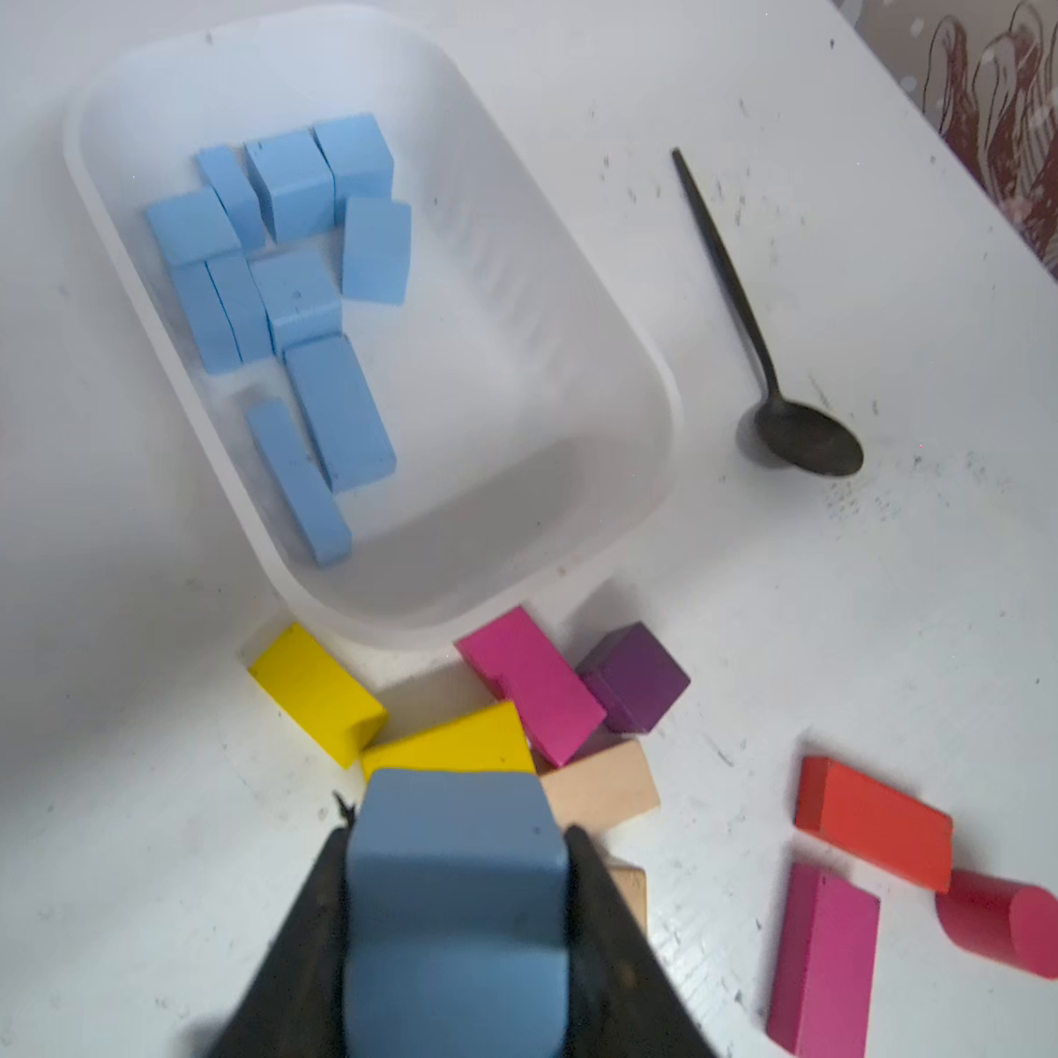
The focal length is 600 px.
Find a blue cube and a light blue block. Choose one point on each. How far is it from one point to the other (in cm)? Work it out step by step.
Blue cube: at (378, 222), depth ≈ 26.5 cm
Light blue block: at (331, 387), depth ≈ 25.3 cm
Offset across the image ≈ 7.4 cm
Depth offset = 26.5 - 25.3 = 1.2 cm
Distance = sqrt(offset across the image^2 + depth offset^2) = sqrt(7.4^2 + 1.2^2) = 7.5 cm
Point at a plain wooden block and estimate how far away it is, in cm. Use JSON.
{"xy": [601, 791], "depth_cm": 22.7}
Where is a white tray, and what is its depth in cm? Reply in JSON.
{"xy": [525, 391], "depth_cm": 28.8}
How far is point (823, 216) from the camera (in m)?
0.366
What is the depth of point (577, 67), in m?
0.365
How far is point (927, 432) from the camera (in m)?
0.329
